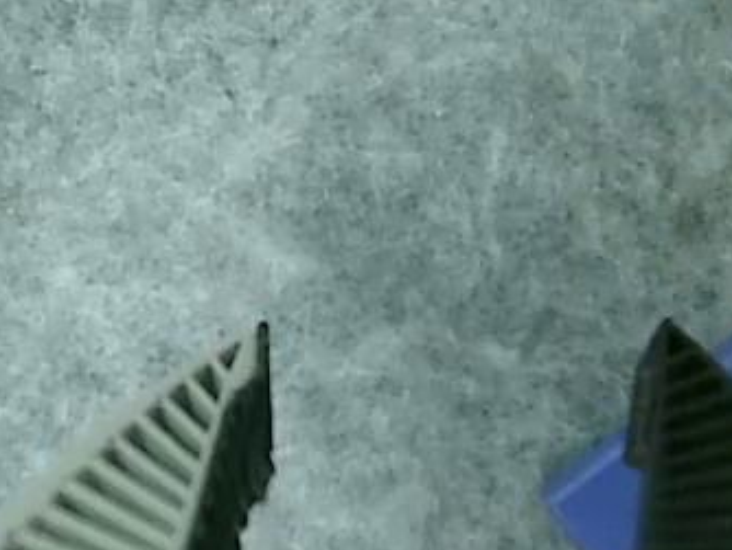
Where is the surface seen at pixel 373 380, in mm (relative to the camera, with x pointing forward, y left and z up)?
(154, -1, -16)

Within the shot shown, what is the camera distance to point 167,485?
9.7 centimetres

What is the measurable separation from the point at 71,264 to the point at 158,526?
0.068 meters

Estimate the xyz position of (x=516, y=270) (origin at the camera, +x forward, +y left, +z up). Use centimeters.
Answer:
(15.3, -2.3, 0.1)

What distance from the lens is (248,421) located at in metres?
0.112

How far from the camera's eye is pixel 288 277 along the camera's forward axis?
0.153 m

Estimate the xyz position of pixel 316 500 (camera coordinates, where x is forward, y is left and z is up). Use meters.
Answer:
(0.155, 0.008, -0.035)

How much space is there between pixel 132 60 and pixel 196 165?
0.019m

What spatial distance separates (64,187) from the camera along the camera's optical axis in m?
0.152

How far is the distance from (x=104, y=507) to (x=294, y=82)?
7.9 cm

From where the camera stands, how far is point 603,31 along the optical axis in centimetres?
15.2

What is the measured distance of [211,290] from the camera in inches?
6.03

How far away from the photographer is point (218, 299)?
15.3 centimetres

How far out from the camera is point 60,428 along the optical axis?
0.155m

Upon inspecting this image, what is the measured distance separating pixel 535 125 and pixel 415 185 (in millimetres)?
21

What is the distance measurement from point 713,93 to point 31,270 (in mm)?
109

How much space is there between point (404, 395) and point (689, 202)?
0.053 m

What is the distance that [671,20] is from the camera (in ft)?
0.499
